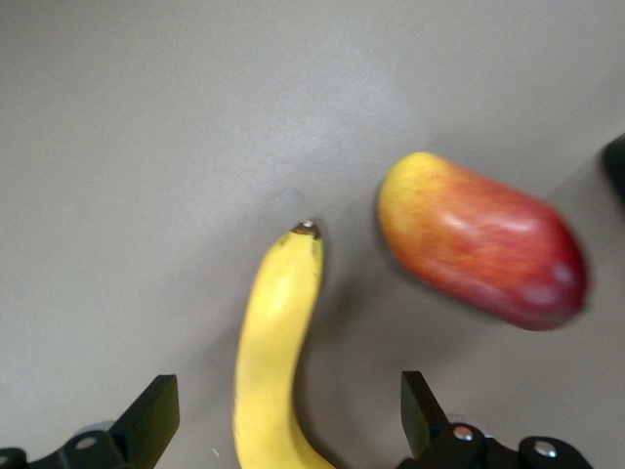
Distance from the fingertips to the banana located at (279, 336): 4 cm.
